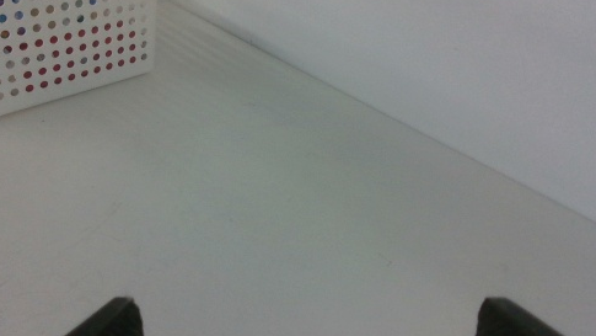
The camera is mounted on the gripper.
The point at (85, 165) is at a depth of 54.5 cm.
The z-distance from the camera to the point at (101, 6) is 59.8 cm.
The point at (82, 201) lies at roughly 50.5 cm from the camera.
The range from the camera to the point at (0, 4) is 51.0 cm.
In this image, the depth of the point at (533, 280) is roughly 50.6 cm.
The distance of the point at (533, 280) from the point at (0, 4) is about 54.6 cm.
